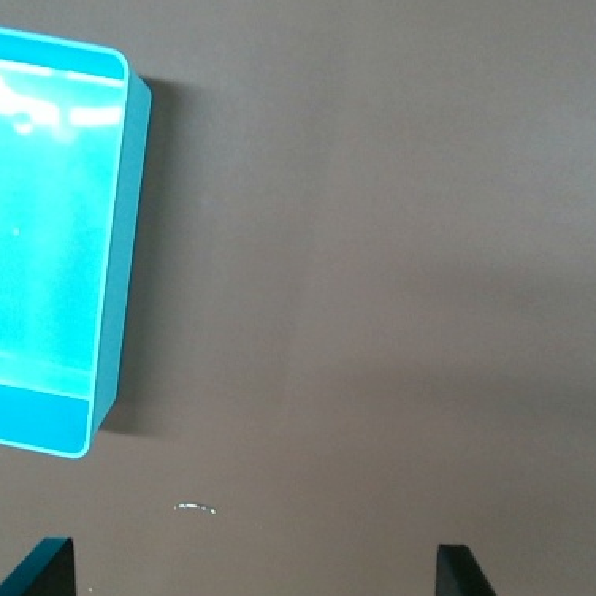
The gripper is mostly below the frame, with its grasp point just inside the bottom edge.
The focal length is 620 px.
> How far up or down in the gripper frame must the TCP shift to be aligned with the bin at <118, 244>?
116 mm up
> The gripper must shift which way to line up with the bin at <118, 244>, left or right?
left
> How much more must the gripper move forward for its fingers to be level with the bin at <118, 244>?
364 mm
